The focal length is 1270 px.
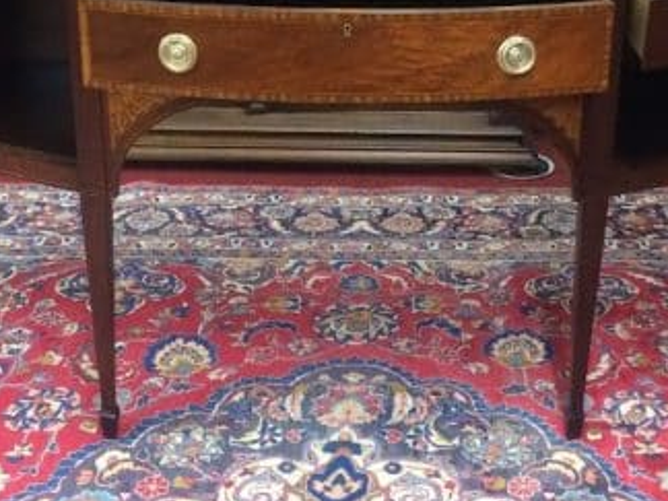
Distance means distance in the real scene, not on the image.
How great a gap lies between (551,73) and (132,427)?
1.00m

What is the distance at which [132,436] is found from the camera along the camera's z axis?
232 cm

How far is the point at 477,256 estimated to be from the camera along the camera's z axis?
291 centimetres

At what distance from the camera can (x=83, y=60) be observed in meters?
1.95

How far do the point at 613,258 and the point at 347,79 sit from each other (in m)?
1.20

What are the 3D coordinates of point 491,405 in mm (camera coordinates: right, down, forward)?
(294, 285, 2392)

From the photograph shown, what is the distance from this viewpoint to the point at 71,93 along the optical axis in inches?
88.2

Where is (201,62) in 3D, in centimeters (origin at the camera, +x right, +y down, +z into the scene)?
(-20, -28, 190)

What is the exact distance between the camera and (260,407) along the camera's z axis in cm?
239

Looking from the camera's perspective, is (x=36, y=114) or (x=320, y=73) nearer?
(x=320, y=73)

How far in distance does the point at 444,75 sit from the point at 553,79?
171 mm

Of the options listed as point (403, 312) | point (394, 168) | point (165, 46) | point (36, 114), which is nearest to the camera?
point (165, 46)

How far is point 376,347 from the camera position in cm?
257

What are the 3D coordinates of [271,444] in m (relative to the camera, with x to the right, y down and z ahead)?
(-0.11, 0.34, 2.29)

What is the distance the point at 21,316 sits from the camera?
269 cm

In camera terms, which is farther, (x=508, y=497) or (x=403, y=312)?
(x=403, y=312)

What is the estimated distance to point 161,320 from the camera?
2.67 meters

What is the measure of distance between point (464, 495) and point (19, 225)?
4.57 ft

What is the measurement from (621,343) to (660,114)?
0.53 metres

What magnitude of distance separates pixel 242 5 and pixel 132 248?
1.11 meters

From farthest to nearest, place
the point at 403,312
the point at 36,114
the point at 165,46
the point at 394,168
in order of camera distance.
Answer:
the point at 394,168 > the point at 403,312 > the point at 36,114 > the point at 165,46

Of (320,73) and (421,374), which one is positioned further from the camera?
(421,374)

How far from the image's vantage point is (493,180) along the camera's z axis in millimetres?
3314
